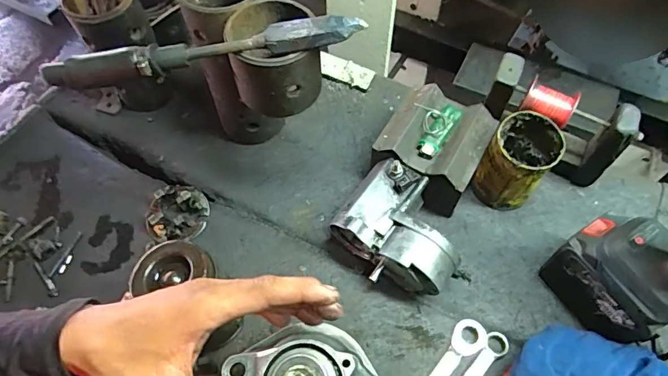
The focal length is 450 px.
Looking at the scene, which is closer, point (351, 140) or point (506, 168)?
point (506, 168)

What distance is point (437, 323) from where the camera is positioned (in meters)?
0.517

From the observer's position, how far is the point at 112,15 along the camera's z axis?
519 mm

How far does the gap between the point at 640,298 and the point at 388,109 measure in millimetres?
382

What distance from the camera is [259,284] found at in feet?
0.986

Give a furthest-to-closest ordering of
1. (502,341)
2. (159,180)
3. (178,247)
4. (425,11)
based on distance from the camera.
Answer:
(425,11) → (159,180) → (502,341) → (178,247)

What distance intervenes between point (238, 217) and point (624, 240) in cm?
43.6

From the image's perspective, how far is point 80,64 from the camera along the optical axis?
40.5 centimetres

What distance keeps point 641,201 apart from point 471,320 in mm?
288

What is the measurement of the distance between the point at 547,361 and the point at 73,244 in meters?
0.568

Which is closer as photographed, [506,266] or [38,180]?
[506,266]

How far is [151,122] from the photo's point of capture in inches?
26.21

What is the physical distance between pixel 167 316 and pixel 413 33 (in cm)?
98.8

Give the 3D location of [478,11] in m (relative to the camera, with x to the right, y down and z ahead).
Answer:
(0.647, -0.789, 1.986)

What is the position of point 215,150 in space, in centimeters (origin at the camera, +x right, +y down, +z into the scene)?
(-16.3, -5.2, 63.0)

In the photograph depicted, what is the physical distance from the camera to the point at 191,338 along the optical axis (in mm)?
295

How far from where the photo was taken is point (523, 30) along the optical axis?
1.302 metres

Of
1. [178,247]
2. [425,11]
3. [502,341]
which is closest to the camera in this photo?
[178,247]

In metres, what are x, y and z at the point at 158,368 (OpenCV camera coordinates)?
(-0.109, 0.112, 0.287)

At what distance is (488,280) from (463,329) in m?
0.069

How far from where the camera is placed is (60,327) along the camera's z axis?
302 mm

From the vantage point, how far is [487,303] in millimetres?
522

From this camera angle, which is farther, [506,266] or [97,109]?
[97,109]
